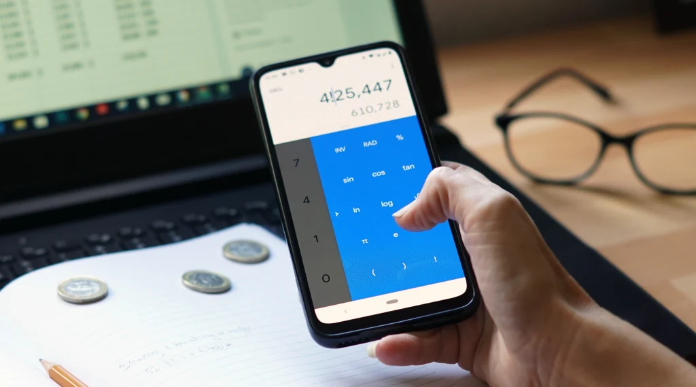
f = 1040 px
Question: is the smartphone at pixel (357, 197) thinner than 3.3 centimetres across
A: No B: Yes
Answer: A

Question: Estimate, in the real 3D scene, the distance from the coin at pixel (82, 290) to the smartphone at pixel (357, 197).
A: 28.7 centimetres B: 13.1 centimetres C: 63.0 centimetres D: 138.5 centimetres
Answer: B

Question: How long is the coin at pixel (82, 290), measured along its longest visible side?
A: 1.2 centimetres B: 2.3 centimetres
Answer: B

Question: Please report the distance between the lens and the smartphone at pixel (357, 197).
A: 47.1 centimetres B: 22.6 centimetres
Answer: A

